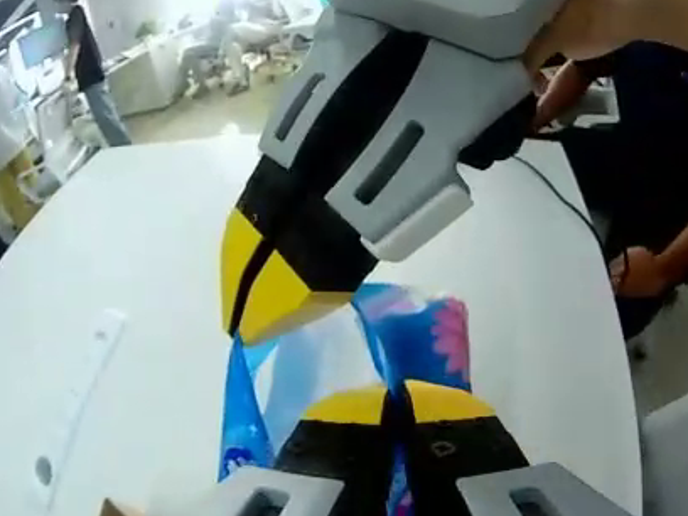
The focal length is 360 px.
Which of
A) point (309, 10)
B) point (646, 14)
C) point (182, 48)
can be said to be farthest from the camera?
point (182, 48)

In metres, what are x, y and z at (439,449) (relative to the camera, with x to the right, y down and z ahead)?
(0.019, 0.043, 0.069)

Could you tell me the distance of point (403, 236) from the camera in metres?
0.095

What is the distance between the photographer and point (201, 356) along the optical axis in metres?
0.348

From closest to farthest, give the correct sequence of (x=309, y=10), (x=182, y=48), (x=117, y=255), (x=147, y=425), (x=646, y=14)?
(x=646, y=14) < (x=147, y=425) < (x=117, y=255) < (x=309, y=10) < (x=182, y=48)

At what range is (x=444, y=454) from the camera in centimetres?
6.7

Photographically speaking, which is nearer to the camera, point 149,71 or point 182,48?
point 149,71

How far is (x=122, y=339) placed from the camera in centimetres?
37.5

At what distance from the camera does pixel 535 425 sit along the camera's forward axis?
242mm

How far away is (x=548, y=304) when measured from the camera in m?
0.318

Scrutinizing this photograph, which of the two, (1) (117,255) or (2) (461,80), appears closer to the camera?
(2) (461,80)

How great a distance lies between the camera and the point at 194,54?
3226 millimetres

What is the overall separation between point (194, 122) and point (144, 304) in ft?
9.971

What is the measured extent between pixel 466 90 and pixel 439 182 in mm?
26

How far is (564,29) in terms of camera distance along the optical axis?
0.250 feet

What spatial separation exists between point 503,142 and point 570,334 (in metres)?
0.285

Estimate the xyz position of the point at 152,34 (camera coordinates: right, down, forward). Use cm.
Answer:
(-256.9, -267.1, 337.0)

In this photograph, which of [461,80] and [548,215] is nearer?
[461,80]

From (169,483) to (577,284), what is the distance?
0.460 m

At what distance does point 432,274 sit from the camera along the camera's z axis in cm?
37.4

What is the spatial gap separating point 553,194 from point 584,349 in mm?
243

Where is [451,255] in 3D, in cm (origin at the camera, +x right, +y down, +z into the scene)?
(11.9, -0.2, 38.7)

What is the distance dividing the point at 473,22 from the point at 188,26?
470.9 cm
